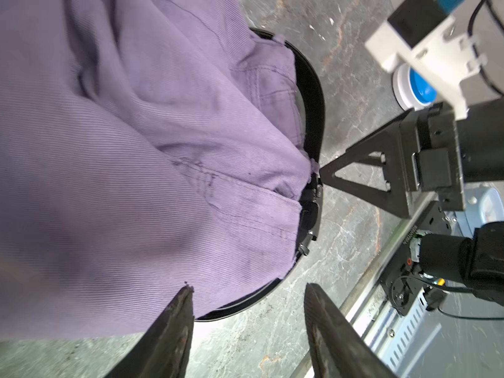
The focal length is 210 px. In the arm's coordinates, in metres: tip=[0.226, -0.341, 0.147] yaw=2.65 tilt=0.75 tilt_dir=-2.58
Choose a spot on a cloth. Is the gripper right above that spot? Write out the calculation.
Cloth: at (129, 168)
Going straight down, the gripper lands at: (211, 266)
Error right in the picture ≈ -0.059 m
Error up in the picture ≈ 0.065 m
Picture right, in the arm's axes = (cos(yaw), sin(yaw)) = (cos(2.65), sin(2.65)) = (-0.882, 0.472)
Picture up, in the arm's axes = (-sin(yaw), cos(yaw)) = (-0.472, -0.882)
Move = error right × picture right + error up × picture up = -0.059 × (-0.882, 0.472) + 0.065 × (-0.472, -0.882) = (0.021, -0.085) m
Target = tip + move = (0.226, -0.341) + (0.021, -0.085) = (0.247, -0.426) m
Length of the move = √(0.021² + (-0.085)²) = 0.088 m
Lined up (within 0.02 m)? 0.088 ≥ 0.02, so no
